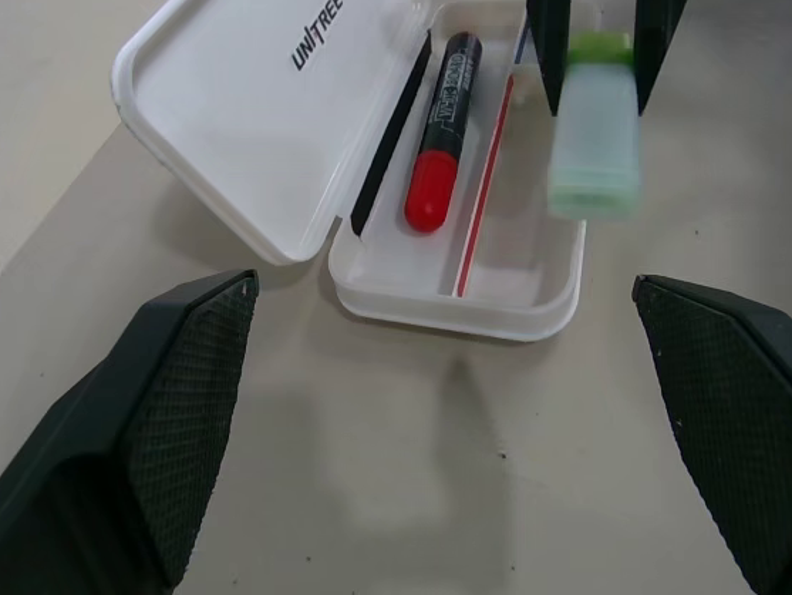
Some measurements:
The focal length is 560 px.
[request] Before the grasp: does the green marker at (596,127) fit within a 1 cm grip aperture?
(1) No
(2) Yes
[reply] 1
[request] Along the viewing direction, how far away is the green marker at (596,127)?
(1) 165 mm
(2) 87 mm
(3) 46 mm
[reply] 1
